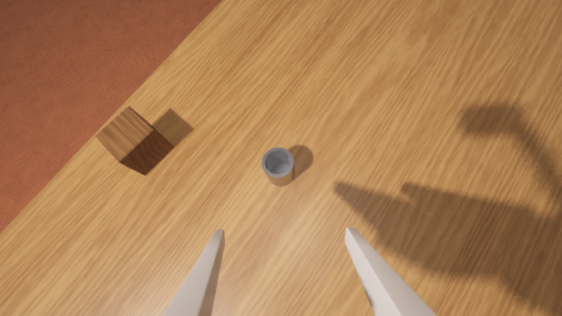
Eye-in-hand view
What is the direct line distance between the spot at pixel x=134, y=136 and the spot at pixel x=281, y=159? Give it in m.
0.151
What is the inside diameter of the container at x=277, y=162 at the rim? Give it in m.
0.024
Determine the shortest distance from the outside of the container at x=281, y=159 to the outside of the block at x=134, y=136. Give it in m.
0.115
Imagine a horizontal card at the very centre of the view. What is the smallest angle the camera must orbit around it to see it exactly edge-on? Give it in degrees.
68
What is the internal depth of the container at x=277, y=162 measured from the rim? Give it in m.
0.032
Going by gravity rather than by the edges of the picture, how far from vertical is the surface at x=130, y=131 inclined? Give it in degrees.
90
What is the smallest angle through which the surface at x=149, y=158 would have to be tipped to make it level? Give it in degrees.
90
